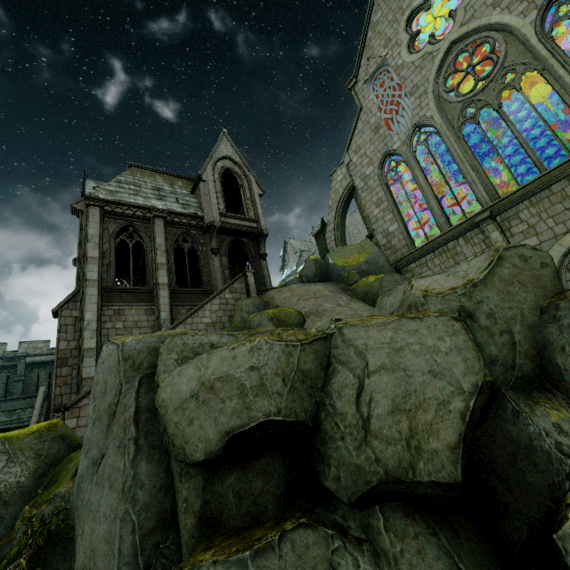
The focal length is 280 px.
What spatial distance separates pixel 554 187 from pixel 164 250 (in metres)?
19.0

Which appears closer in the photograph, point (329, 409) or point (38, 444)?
point (329, 409)

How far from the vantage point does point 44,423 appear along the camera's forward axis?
7645 millimetres

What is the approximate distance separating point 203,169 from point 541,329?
69.0 ft

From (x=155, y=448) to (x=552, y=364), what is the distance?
233 inches

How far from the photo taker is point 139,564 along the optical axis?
4129 millimetres

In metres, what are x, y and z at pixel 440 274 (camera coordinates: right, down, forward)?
(2.33, -0.15, 4.27)

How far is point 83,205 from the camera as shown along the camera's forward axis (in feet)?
52.1

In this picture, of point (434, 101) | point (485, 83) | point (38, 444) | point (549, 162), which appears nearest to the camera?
point (38, 444)

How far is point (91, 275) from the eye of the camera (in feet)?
46.3

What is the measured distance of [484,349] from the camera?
3.64 metres

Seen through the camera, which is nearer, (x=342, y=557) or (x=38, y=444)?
(x=342, y=557)

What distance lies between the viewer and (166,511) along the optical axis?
14.8 feet

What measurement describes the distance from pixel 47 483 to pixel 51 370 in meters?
25.8

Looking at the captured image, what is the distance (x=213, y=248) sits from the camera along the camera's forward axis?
1880 cm

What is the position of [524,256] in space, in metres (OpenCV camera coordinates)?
(3.31, -0.40, 3.95)

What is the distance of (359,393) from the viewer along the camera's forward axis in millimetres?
3428

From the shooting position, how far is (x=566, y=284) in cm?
1116

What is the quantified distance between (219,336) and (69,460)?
5664mm

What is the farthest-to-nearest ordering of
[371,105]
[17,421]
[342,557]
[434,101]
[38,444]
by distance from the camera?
[17,421], [371,105], [434,101], [38,444], [342,557]

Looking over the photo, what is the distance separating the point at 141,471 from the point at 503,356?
5.60m

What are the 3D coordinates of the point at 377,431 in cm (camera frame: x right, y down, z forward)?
(105, 167, 326)

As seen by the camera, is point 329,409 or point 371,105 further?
point 371,105
